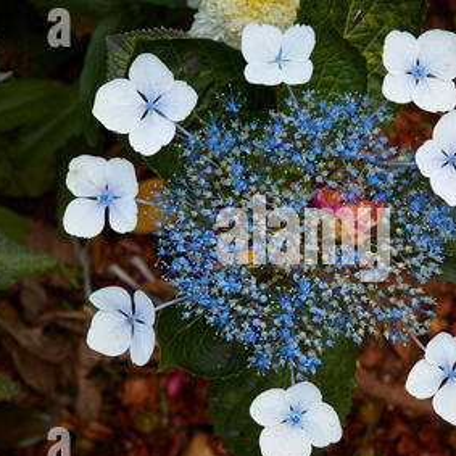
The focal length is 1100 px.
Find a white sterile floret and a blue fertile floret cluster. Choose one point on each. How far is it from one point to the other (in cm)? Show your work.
White sterile floret: at (145, 103), depth ≈ 31.1 cm
Blue fertile floret cluster: at (294, 182), depth ≈ 32.9 cm
Difference across the image ≈ 4.7 cm
Depth difference = 32.9 - 31.1 = 1.8 cm
Total distance = √(difference across the image² + depth difference²) = √(4.7² + 1.8²) = 5.0 cm
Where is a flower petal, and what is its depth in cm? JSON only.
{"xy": [118, 107], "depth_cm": 30.8}
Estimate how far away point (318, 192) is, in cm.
32.5
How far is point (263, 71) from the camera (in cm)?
30.9
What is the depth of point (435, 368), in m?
0.310
